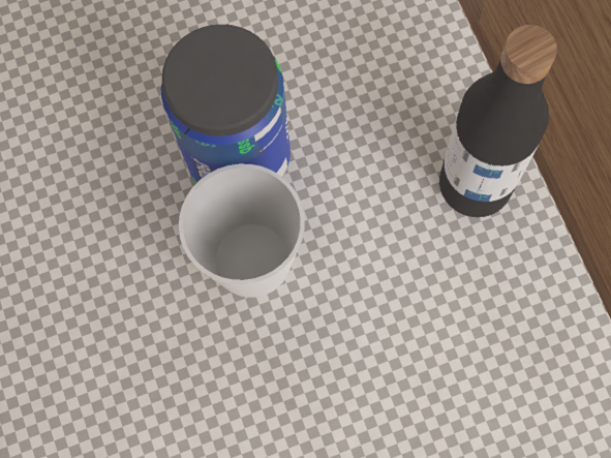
Question: Depth estimate for the cup at (243,227), please. In millimeters, please.
Answer: It's roughly 793 millimetres from the lens.

Question: how far away is the bottle at (498,126) from the camera in this shot
In millimeters, please.
Answer: Looks like 645 millimetres.

Question: between the surface at (6,146) and the surface at (494,124) which is further from camera
Answer: The surface at (6,146) lies farther out.

Question: Which one is more in the foreground, the jar at (225,100) or the surface at (554,155)?
Answer: The jar at (225,100), it seems.

